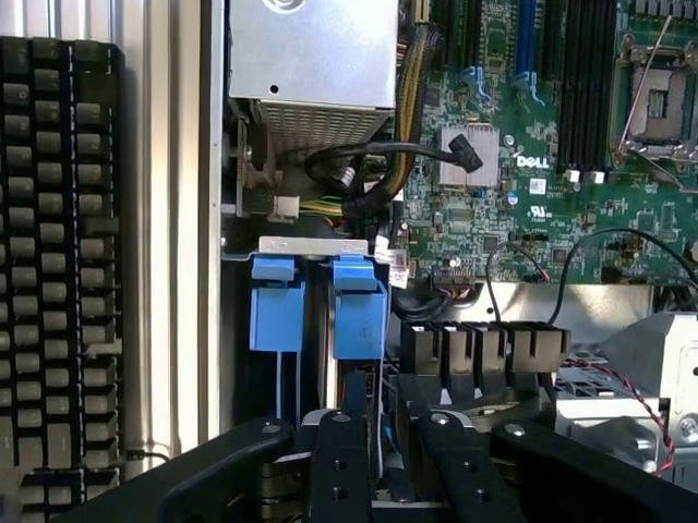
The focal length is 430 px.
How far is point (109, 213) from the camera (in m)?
0.286
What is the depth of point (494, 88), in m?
0.318
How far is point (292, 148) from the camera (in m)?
0.248
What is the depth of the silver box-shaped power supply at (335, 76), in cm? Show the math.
True size ≈ 6.1 cm
Edge pixels: (230, 76), (395, 76)
Size in pixels = 395 - 230 = 165 px
Depth = focal length × true size / size in pixels = 430 × 6.1 / 165 = 15.9 cm
